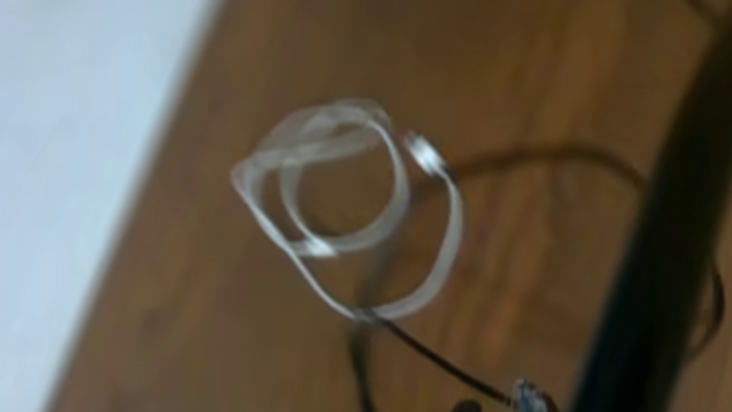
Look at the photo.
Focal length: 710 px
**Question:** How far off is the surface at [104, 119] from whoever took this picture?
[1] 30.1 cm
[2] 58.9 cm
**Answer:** 2

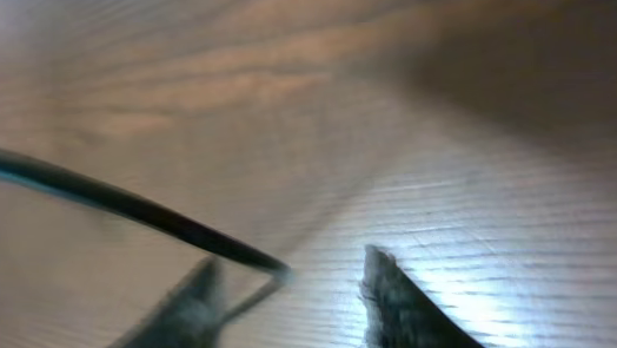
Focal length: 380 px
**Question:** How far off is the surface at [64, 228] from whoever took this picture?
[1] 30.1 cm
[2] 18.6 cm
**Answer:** 1

